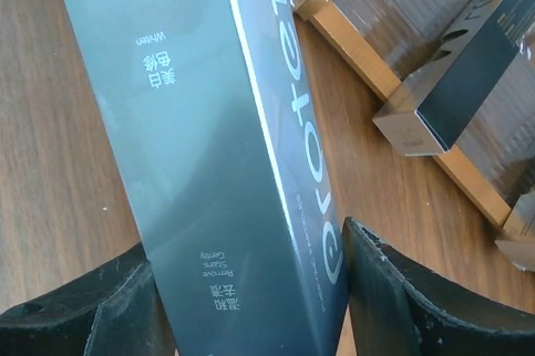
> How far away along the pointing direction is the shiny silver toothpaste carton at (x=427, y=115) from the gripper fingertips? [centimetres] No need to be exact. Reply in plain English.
Depth-wise, along the approach, the shiny silver toothpaste carton at (x=427, y=115) lies in front of the fingers by 14 centimetres.
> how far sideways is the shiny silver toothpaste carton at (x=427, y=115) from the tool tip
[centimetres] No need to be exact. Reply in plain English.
Compared with the fingertips, the shiny silver toothpaste carton at (x=427, y=115) sits off to the side by 11 centimetres to the right.
